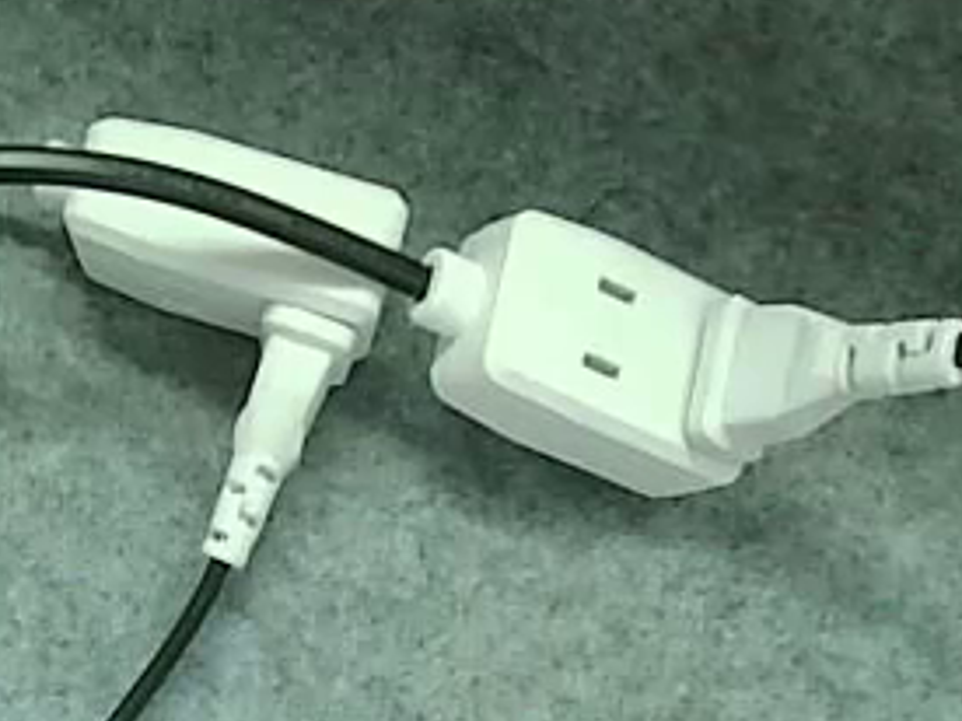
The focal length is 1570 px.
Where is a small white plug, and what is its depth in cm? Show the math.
Location: (596, 355)
Endpoints: (649, 495), (704, 281)
Span in pixels = √((704 − 649)² + (495 − 281)²) = 221 px
True span ≈ 3.3 cm
Distance = focal length × true span / span in pixels = 1570 × 3.3 / 221 = 23.4 cm
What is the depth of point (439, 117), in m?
0.265
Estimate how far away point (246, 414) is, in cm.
23.4
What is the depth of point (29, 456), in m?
0.248
